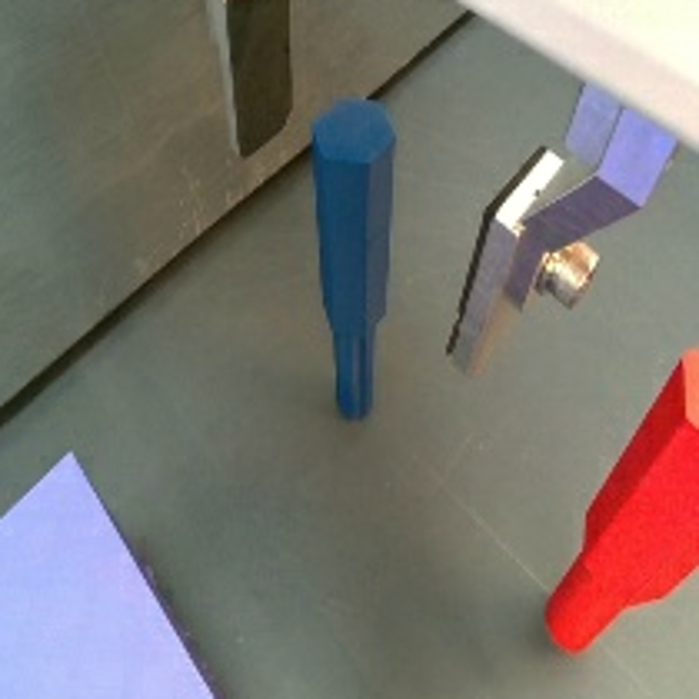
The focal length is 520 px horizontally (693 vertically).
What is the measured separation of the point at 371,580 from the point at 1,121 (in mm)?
200

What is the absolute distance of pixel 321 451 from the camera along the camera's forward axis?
20.7cm

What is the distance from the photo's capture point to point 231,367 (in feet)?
0.739

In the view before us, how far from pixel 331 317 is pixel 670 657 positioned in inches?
5.34

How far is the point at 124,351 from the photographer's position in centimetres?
23.0

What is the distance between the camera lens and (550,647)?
6.85 inches

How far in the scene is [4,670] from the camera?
0.392ft

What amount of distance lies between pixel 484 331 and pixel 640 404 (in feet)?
0.403

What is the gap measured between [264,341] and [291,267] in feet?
0.114

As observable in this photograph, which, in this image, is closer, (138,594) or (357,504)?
(138,594)

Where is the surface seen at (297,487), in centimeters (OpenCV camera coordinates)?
(-2.0, 3.9, 20.0)

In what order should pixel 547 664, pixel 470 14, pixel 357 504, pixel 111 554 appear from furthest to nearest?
pixel 470 14 > pixel 357 504 > pixel 547 664 > pixel 111 554

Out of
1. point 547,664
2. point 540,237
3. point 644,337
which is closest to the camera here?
point 540,237

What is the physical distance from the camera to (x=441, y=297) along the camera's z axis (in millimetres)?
242

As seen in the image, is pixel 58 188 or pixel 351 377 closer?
pixel 351 377

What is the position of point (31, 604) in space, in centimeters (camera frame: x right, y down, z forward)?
(-7.9, 4.8, 12.6)

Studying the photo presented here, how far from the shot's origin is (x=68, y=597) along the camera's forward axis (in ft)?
0.417

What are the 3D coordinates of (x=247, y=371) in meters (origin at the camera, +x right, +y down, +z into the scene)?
(-0.044, 0.007, 0.224)

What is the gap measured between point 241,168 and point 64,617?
7.10 inches

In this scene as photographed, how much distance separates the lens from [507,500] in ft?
0.647

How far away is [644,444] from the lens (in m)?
0.115

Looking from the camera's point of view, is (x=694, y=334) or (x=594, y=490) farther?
(x=694, y=334)

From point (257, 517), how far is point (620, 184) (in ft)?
0.484
